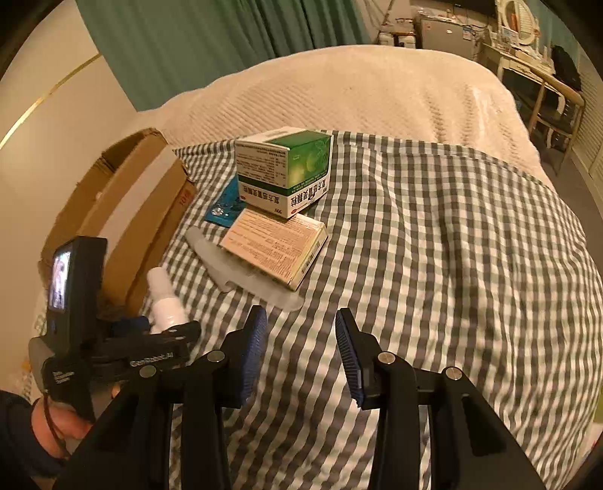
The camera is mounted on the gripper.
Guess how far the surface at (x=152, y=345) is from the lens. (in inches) About 5.0in
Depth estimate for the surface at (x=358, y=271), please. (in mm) About 227mm
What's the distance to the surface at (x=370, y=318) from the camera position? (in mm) About 198mm
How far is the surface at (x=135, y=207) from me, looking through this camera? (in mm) About 245mm
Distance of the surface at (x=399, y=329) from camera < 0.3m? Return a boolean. True
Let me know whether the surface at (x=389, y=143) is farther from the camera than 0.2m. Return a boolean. True
